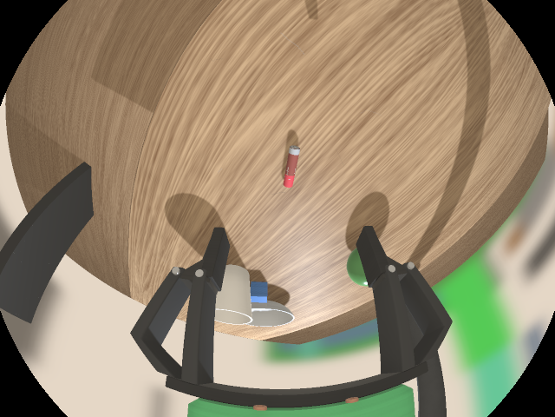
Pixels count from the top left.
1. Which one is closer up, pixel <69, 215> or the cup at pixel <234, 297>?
the cup at pixel <234, 297>
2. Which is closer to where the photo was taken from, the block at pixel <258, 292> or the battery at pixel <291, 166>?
the battery
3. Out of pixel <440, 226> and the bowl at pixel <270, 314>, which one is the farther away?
the bowl at pixel <270, 314>
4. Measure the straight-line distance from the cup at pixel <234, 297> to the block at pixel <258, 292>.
0.080 meters
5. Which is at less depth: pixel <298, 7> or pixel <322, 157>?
pixel <298, 7>
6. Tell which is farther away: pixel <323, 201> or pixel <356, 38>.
pixel <323, 201>
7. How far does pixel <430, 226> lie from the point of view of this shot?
0.257 meters
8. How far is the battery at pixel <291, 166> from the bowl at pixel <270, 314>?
0.416 meters
